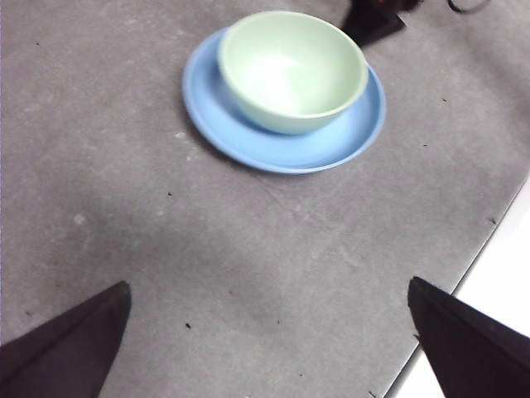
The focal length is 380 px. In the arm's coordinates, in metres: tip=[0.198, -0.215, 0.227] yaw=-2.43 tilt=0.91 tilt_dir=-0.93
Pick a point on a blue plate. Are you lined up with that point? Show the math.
Blue plate: at (325, 148)
Spot straight below the gripper: (248, 372)
Error right in the image ≈ 0.074 m
Error up in the image ≈ 0.215 m
Image right, in the arm's axes = (cos(yaw), sin(yaw)) = (cos(-2.43), sin(-2.43)) = (-0.757, -0.653)
Image up, in the arm's axes = (-sin(yaw), cos(yaw)) = (0.653, -0.757)
Move = error right · image right + error up · image up = 0.074 · (-0.757, -0.653) + 0.215 · (0.653, -0.757) = (0.084, -0.211) m
Target = tip + move = (0.198, -0.215) + (0.084, -0.211) = (0.282, -0.426) m
Distance to move = √(0.084² + (-0.211)²) = 0.227 m
Lined up (within 0.02 m)? 0.227 ≥ 0.02, so no
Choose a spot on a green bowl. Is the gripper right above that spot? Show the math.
Green bowl: at (293, 70)
Spot straight below the gripper: (248, 372)
Error right in the image ≈ 0.040 m
Error up in the image ≈ 0.302 m
Image right, in the arm's axes = (cos(yaw), sin(yaw)) = (cos(-2.43), sin(-2.43)) = (-0.757, -0.653)
Image up, in the arm's axes = (-sin(yaw), cos(yaw)) = (0.653, -0.757)
Move = error right · image right + error up · image up = 0.040 · (-0.757, -0.653) + 0.302 · (0.653, -0.757) = (0.167, -0.255) m
Target = tip + move = (0.198, -0.215) + (0.167, -0.255) = (0.365, -0.470) m
Distance to move = √(0.167² + (-0.255)²) = 0.305 m
Lined up (within 0.02 m)? 0.305 ≥ 0.02, so no
